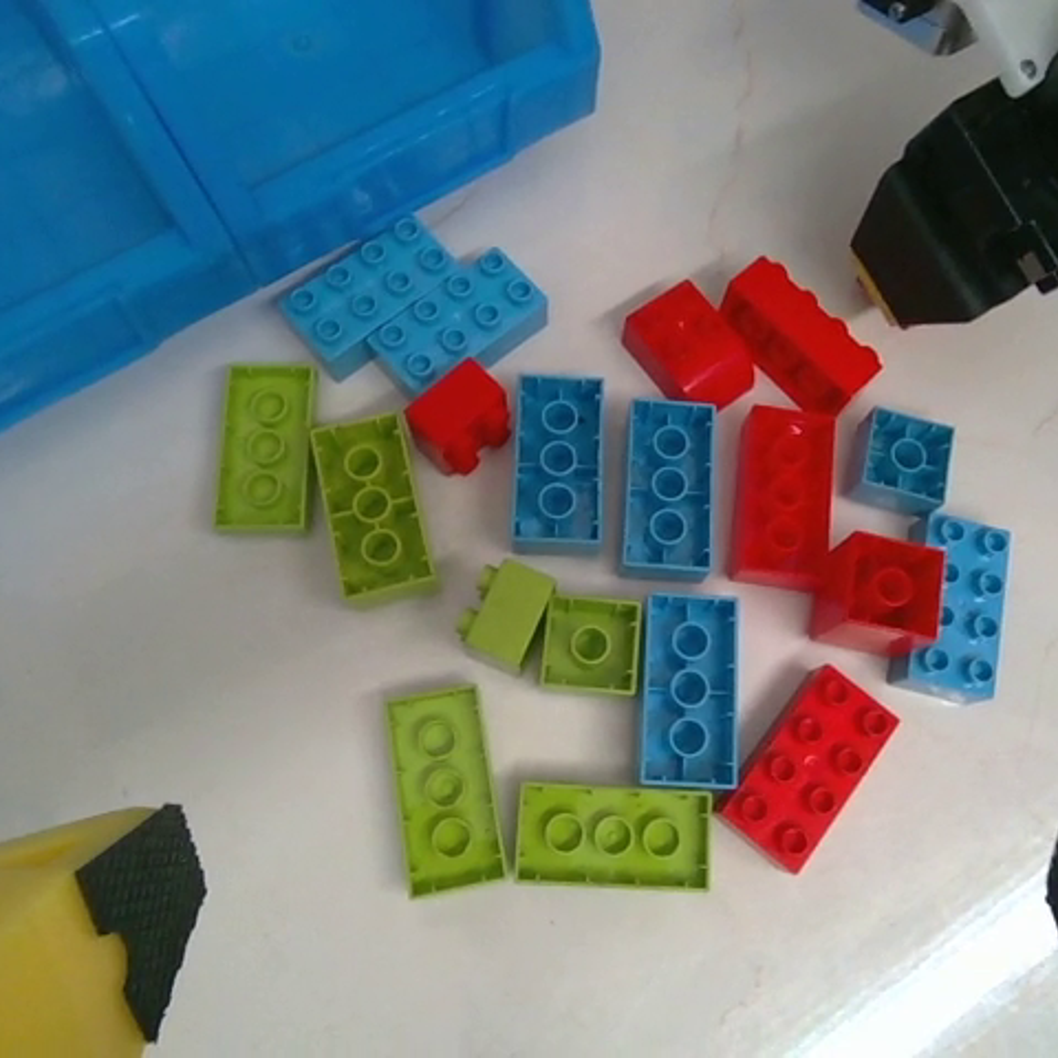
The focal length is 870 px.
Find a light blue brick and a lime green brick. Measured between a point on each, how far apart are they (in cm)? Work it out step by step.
Light blue brick: pixel (959, 671), depth ~ 30.3 cm
Lime green brick: pixel (263, 479), depth ~ 31.4 cm
Gap in the image plane ~ 25.8 cm
Depth gap = 31.4 - 30.3 = 1.1 cm
Straight-line distance = sqrt(gap in the image plane**2 + depth gap**2) = sqrt(25.8**2 + 1.1**2) = 25.8 cm
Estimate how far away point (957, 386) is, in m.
0.357
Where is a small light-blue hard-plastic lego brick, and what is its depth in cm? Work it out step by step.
Pixel: (688, 633)
Edges: (688, 596), (688, 785)
Apparent size = 785 - 596 = 189 px
Physical size ~ 6.4 cm
Depth = focal length * physical size / apparent size = 870 * 6.4 / 189 = 29.5 cm
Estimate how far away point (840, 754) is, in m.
0.287
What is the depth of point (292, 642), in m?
0.304
